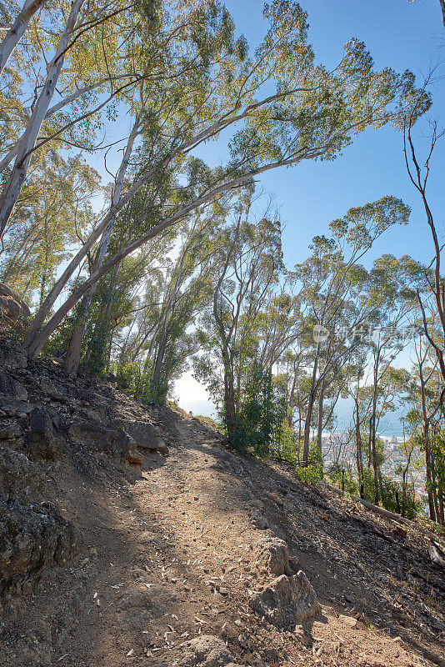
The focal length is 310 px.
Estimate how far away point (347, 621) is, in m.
3.061
